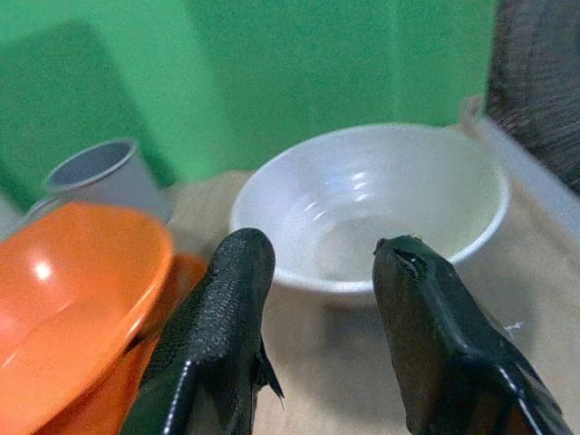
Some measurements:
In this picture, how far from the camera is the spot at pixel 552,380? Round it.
18 centimeters

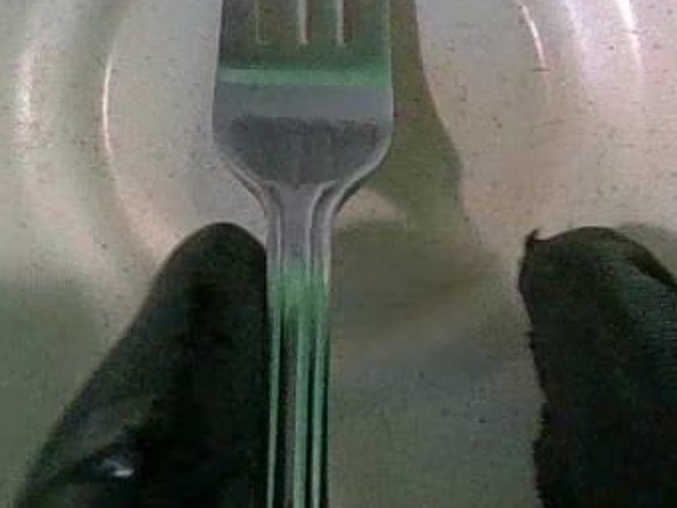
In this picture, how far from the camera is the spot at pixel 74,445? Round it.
7 centimeters

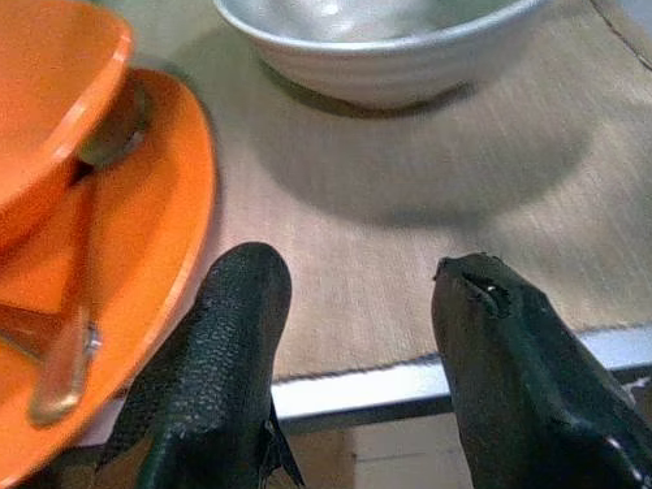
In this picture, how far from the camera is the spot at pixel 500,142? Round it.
22 centimeters

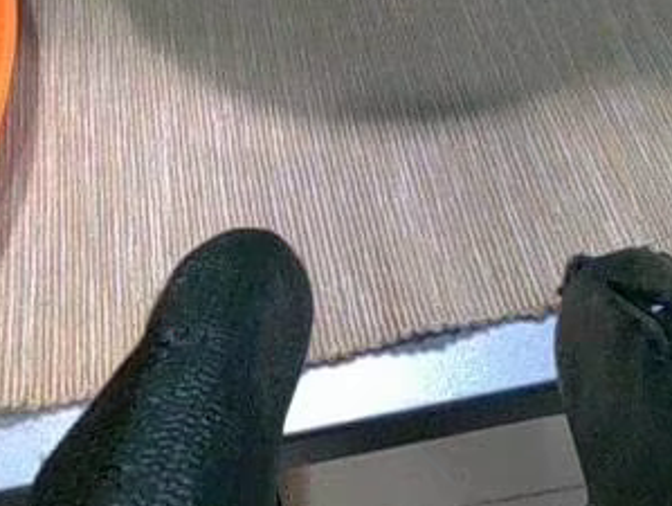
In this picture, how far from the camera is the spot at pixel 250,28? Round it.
21 centimeters

